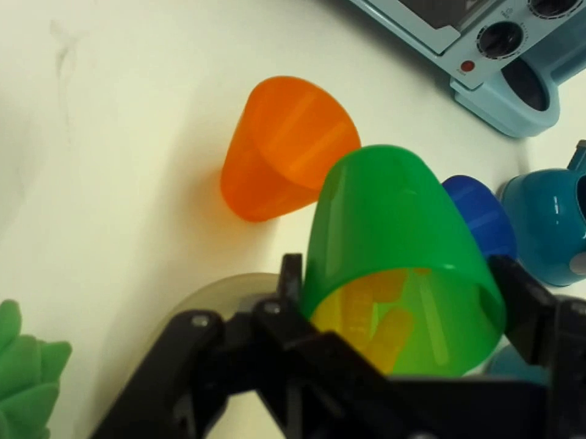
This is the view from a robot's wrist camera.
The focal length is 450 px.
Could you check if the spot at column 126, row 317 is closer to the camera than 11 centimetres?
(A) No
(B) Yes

A

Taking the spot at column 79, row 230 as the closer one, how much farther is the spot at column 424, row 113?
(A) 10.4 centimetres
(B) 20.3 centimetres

B

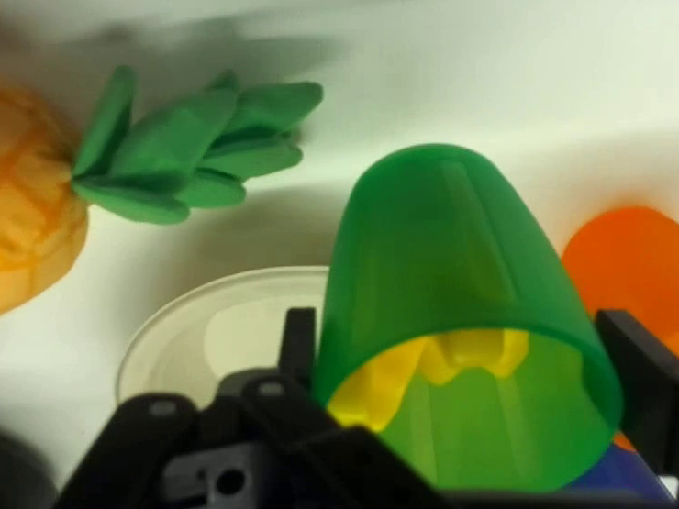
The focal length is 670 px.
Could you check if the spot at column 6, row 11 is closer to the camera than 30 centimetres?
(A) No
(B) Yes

B

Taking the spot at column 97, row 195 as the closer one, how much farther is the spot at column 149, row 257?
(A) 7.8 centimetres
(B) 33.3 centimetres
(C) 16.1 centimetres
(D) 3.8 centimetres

A

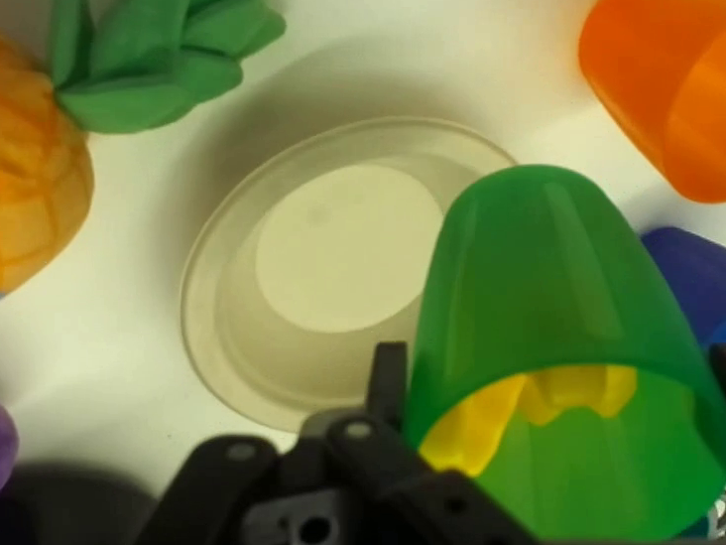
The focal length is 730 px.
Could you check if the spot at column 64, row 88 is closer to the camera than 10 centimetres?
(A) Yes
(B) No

B

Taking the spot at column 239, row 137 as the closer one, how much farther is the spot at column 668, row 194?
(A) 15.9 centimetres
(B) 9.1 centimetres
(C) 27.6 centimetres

B

